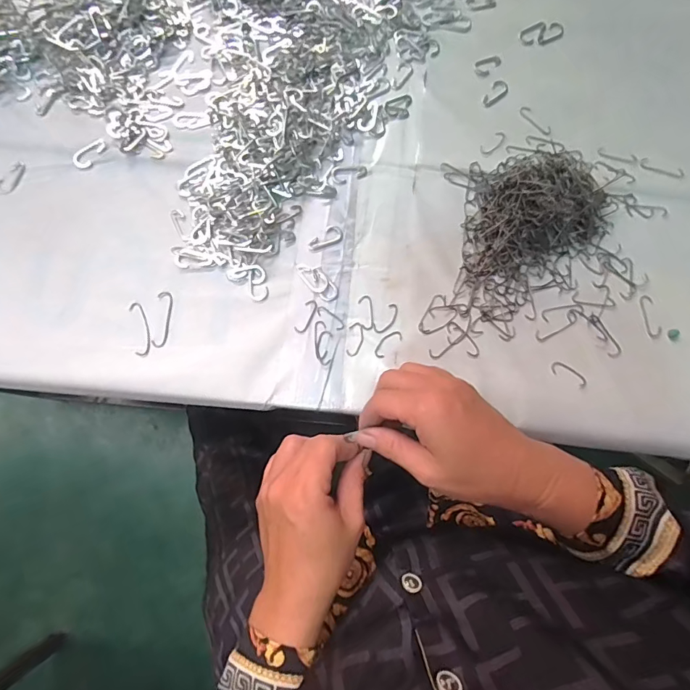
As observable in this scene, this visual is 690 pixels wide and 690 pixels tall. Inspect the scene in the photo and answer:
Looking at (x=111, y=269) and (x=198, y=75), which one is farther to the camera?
(x=198, y=75)

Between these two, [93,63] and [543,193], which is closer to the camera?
[543,193]

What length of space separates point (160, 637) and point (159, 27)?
1.22m

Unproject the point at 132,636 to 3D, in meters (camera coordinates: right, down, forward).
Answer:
(-0.516, 0.708, 1.041)

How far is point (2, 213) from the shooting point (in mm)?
423

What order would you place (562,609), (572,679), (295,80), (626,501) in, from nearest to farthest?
(572,679), (562,609), (626,501), (295,80)

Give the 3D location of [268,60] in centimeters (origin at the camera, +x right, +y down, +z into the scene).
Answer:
(-8.2, -30.7, 46.1)

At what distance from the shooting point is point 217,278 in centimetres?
41.3

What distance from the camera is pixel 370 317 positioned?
0.41 m

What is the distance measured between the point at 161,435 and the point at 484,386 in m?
0.98

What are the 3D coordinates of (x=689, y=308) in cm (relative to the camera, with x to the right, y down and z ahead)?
(33.9, -3.6, 42.1)

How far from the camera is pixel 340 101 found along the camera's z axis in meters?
0.46

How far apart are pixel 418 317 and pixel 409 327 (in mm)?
13

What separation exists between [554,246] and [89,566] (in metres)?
1.27

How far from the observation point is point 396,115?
0.46m

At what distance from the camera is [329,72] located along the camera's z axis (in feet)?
1.50

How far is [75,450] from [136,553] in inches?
12.29

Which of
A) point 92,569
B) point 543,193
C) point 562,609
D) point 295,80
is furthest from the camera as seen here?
point 92,569

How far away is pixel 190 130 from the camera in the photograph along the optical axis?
0.45 metres

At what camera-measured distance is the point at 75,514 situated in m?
1.11

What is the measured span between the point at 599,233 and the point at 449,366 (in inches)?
8.17

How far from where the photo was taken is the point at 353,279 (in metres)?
0.42

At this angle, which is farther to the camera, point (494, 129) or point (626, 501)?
point (494, 129)
